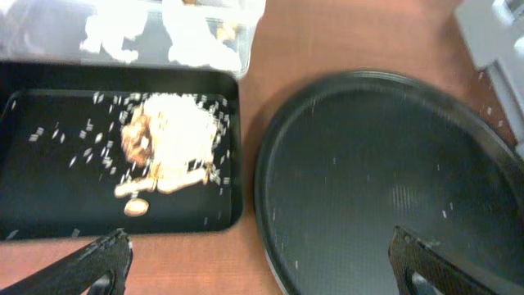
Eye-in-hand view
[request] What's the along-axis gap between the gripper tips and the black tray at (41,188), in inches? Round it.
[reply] 6
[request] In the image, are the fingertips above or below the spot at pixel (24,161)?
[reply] below
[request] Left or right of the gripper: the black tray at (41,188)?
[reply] left
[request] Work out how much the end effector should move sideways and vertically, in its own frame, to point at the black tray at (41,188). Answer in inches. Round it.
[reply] 9 left, then 3 down
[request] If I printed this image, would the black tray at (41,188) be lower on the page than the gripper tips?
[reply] no
